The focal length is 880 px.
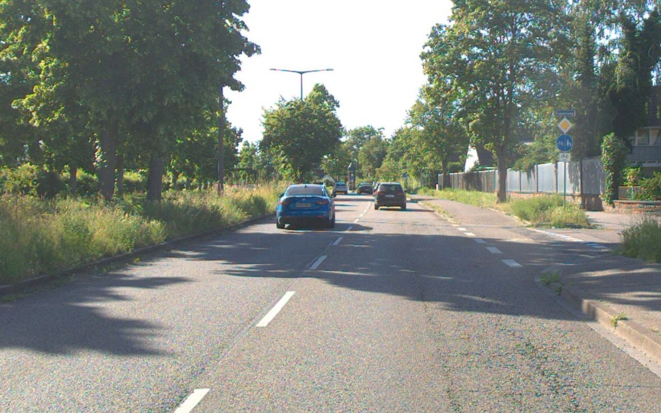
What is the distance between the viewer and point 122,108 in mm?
21551

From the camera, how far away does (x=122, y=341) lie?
9078 mm

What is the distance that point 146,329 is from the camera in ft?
32.5

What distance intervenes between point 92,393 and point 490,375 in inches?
122

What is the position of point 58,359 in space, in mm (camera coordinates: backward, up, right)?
(-8294, -1318, -2450)

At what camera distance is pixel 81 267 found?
14.7m

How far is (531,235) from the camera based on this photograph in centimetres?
2516

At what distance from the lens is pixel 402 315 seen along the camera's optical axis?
34.4 ft

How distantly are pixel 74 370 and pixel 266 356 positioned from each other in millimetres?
1636

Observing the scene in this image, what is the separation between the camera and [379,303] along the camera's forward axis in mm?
11546

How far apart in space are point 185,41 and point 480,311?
1381 cm

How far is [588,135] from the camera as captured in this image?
4283 cm

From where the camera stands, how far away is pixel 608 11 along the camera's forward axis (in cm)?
4825

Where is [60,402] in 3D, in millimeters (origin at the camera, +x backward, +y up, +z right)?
(-6665, -1360, -1950)

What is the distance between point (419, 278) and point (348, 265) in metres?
2.48

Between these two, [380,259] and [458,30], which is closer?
[380,259]

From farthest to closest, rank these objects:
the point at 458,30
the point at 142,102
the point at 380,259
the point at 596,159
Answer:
1. the point at 458,30
2. the point at 596,159
3. the point at 142,102
4. the point at 380,259

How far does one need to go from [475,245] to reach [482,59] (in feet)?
67.2

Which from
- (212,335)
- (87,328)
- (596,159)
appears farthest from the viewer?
(596,159)

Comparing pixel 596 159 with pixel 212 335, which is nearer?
pixel 212 335

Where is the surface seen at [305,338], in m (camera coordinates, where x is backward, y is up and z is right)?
(-9.07, -1.27, -0.25)

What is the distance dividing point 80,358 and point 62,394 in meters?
1.48
